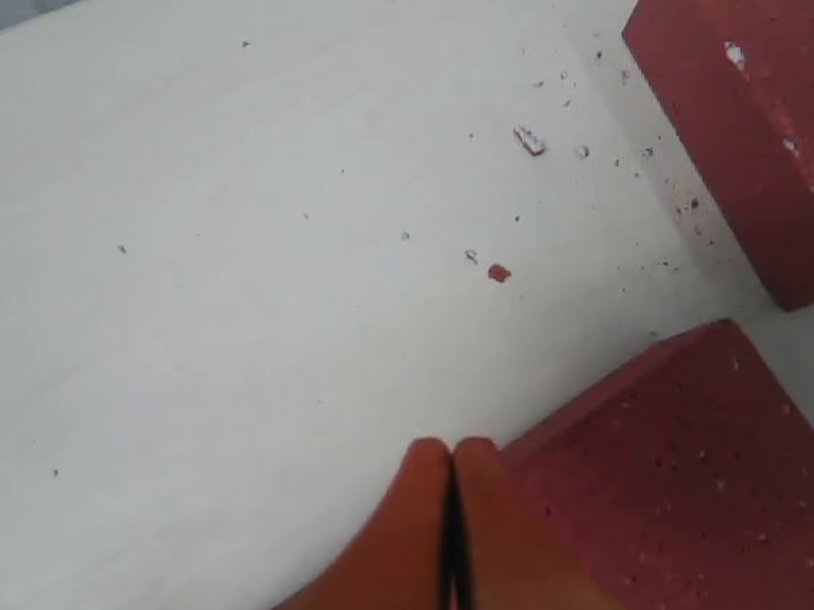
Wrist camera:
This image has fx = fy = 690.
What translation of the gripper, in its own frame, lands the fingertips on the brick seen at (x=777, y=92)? Right 0.097 meters, then up 0.059 meters, then forward 0.116 meters.
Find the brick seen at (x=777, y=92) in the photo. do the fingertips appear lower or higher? Lower.
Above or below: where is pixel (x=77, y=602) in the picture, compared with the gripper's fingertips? Below.
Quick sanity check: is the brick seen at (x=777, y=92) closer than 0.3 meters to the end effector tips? Yes.
